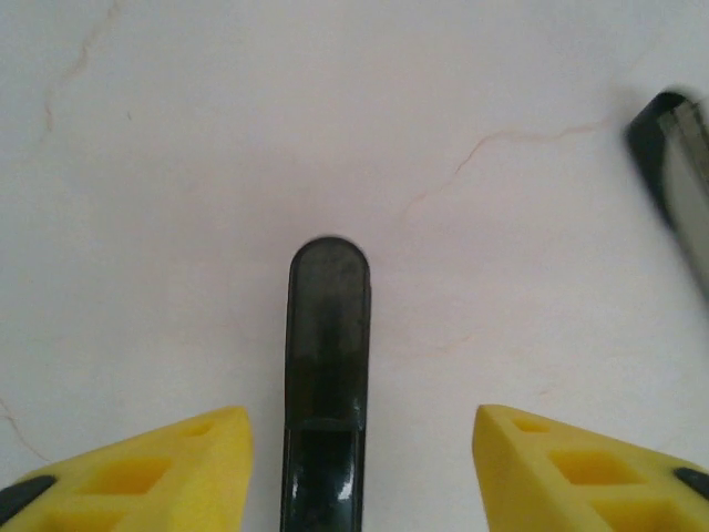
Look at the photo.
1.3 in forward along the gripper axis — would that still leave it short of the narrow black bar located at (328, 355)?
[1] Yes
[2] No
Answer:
1
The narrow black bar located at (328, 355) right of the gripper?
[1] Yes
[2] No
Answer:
2
